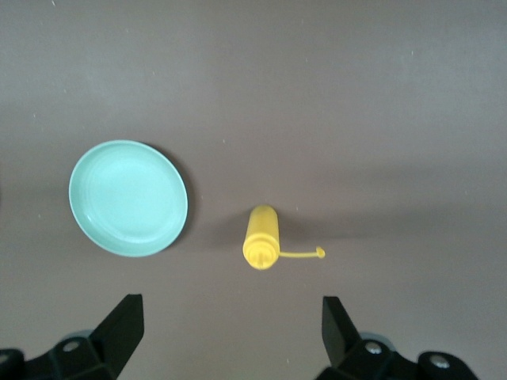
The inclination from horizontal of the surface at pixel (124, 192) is 1°.
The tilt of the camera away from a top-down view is 14°.
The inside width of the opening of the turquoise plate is 19 cm.
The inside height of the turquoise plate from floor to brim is 2 cm.
